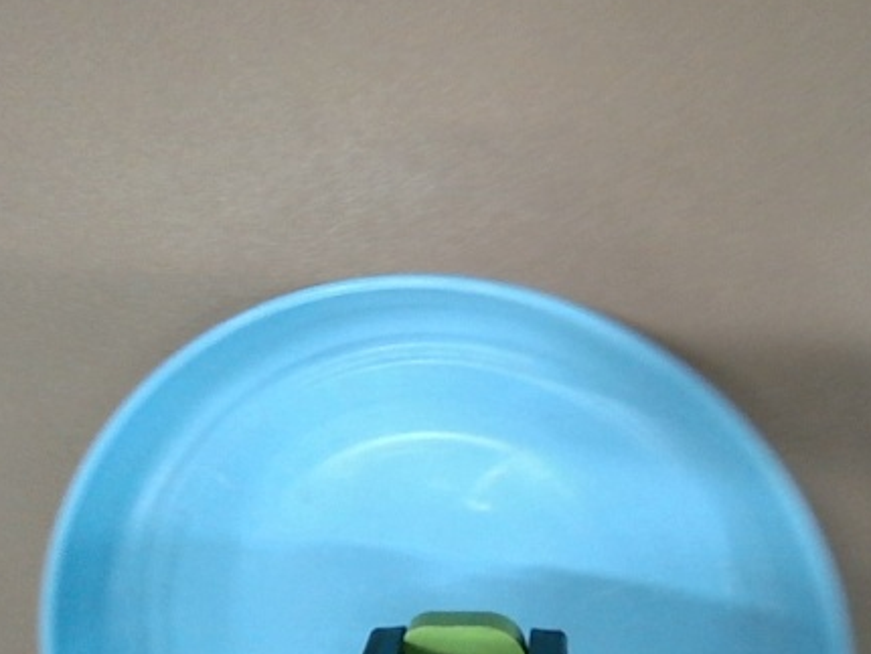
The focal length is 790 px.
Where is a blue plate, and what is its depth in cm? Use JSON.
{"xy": [375, 450], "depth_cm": 20.5}
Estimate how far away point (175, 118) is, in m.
0.205
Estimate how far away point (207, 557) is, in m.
0.213
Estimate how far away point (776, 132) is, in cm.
18.8
